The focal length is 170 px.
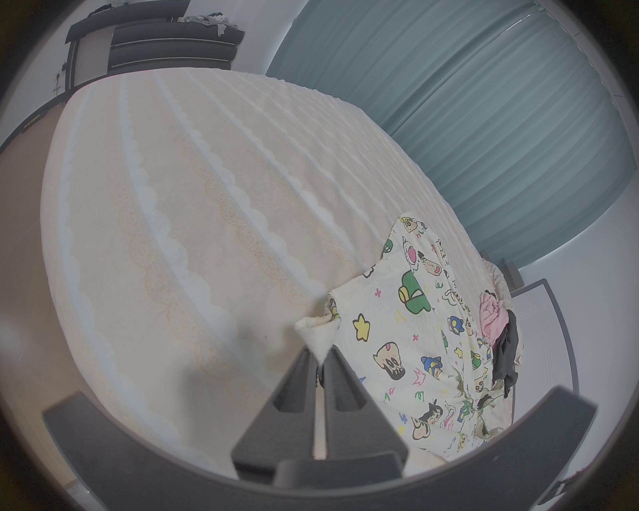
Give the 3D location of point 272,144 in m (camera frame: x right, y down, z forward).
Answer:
(-0.068, -0.162, 0.223)

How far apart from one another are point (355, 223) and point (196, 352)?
0.225m

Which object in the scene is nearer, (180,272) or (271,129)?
(180,272)

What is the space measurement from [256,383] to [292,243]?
120 mm

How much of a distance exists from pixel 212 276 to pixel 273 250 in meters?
0.055

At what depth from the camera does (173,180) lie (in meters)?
0.120

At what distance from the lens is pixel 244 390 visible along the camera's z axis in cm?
8.7

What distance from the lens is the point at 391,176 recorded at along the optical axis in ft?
1.505

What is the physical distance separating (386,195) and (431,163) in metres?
1.242

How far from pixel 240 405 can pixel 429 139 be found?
5.438 feet

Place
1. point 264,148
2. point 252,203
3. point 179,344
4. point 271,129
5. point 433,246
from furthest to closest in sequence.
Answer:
point 433,246 > point 271,129 > point 264,148 > point 252,203 > point 179,344

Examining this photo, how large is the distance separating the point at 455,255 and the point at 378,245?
45.5 centimetres

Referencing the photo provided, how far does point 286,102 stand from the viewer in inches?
13.62

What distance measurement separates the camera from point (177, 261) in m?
0.100

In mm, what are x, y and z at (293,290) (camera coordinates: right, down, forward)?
(-21, 30, 142)

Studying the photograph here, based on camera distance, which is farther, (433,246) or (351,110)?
(351,110)

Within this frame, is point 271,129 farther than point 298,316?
Yes

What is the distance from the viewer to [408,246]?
11.28 inches

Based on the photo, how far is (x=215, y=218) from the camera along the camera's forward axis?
131mm

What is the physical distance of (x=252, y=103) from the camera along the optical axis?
26.1 cm

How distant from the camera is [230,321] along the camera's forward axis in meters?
0.104

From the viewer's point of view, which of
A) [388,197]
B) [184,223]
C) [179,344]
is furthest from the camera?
[388,197]

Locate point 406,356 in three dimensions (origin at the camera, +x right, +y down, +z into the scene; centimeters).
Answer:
(8.8, 10.2, 14.7)
